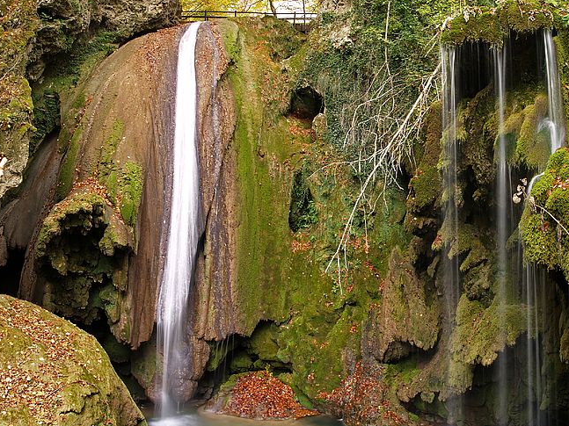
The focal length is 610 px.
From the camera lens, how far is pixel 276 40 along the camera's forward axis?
569 inches

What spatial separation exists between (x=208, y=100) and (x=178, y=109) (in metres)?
0.65

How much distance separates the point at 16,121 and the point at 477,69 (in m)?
6.69

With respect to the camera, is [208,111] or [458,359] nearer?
[458,359]

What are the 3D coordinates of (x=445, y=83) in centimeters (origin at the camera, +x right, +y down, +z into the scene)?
(224, -180, 847)

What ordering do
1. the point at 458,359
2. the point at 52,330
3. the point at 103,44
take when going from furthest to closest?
the point at 103,44 → the point at 458,359 → the point at 52,330

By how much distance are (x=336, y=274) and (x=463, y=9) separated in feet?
18.7

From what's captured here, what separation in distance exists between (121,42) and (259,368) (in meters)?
7.84

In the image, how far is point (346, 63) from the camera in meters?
12.6

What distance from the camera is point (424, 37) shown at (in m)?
11.6

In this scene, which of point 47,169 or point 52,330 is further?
point 47,169

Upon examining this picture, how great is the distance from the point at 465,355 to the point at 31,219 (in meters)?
8.11

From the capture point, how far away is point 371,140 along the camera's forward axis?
1216 cm

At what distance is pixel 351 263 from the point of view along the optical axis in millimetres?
11893

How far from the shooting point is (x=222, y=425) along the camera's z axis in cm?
1060

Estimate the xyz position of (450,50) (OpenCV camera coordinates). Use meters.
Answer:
(2.22, -2.17, 8.10)

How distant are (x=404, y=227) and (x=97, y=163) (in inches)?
228

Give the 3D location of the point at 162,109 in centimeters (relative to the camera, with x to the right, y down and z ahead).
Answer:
(-245, -208, 1227)

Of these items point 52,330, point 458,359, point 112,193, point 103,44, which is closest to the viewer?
point 52,330

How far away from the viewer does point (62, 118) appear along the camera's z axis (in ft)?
40.8

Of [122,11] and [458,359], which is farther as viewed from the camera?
[122,11]

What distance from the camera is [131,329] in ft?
35.9

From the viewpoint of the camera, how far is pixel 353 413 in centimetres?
1066
